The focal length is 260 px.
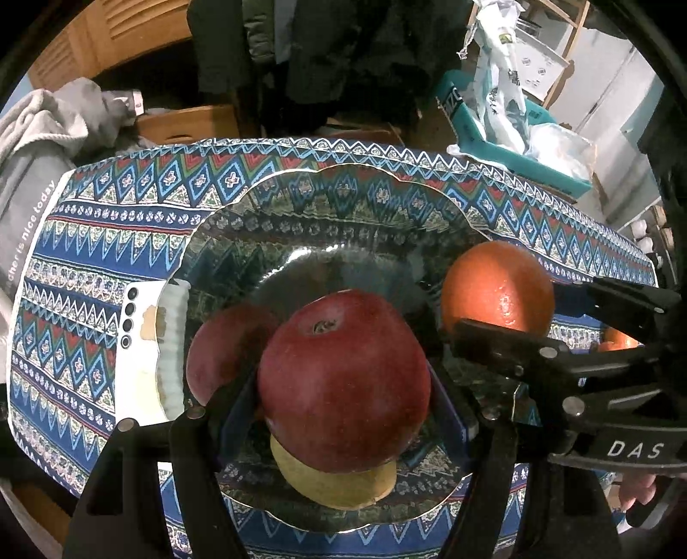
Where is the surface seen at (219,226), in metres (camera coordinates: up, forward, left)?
(0.048, 0.180, 0.093)

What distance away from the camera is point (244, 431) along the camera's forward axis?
7.9 centimetres

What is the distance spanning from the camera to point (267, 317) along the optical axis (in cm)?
14.8

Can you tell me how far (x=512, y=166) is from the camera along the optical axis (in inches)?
13.53

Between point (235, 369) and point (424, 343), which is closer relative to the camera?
point (235, 369)

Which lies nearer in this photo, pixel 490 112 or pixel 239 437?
pixel 239 437

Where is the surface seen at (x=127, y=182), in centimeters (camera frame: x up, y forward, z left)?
(12.0, 20.2, 23.8)

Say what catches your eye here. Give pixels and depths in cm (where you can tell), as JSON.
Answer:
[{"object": "yellow-green fruit", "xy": [339, 486], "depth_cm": 10.4}, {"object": "glass bowl", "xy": [301, 207]}, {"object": "red apple", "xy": [344, 379], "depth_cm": 7.7}, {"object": "white phone", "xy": [138, 353], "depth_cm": 16.5}]

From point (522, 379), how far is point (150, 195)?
319 mm

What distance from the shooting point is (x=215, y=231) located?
181 millimetres

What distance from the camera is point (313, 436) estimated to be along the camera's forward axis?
0.073 m

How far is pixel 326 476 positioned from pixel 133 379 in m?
0.172

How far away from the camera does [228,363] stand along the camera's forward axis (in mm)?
125

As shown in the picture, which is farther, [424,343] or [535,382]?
[424,343]

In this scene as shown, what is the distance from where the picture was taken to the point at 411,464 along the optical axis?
162mm

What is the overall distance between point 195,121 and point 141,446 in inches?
28.39

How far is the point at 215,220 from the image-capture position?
0.173m

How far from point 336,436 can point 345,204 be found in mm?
190
